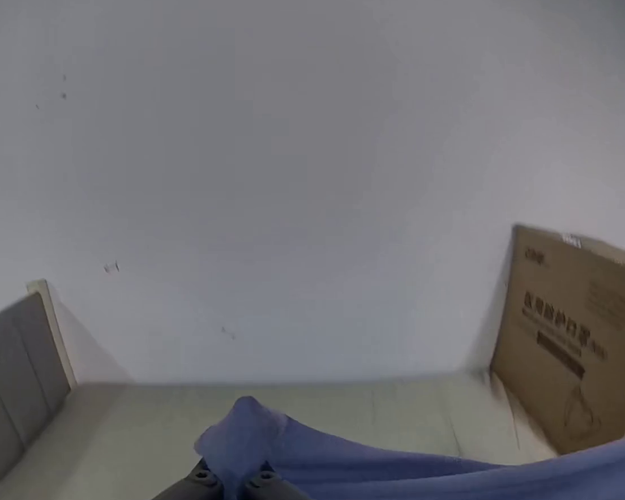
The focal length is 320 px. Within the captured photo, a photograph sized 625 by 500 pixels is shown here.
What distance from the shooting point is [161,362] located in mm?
876

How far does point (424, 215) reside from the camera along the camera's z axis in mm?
907

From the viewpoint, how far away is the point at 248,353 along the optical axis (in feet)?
2.984

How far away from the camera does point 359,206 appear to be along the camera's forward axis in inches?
34.58

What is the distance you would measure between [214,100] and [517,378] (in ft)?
3.946

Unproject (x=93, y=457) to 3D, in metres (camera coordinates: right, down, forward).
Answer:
(-0.506, 0.483, 0.521)

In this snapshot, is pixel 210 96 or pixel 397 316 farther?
pixel 397 316

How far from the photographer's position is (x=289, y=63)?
2.564ft

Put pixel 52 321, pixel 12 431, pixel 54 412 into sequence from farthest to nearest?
1. pixel 52 321
2. pixel 54 412
3. pixel 12 431

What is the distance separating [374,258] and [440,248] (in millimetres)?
211

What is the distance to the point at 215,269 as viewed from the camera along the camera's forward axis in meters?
0.853

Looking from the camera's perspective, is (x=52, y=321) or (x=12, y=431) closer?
(x=12, y=431)

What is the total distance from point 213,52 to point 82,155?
458 mm

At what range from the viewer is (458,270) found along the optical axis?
955 millimetres

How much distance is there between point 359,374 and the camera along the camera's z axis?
3.183ft

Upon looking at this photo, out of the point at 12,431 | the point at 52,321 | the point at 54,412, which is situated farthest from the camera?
the point at 52,321

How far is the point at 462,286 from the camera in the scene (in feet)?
3.174

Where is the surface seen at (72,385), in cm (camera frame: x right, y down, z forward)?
(-79.8, 43.5, 79.8)

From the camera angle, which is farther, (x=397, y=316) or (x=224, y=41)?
(x=397, y=316)

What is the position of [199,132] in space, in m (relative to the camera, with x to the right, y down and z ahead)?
(-0.276, -0.317, 0.782)

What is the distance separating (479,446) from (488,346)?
45.0 centimetres

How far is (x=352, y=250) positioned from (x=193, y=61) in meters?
0.667

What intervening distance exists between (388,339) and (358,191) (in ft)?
1.471
